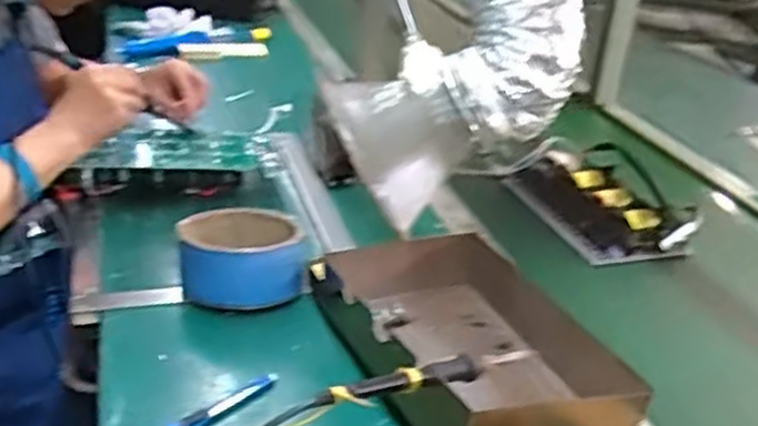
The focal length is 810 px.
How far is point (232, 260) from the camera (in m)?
0.777
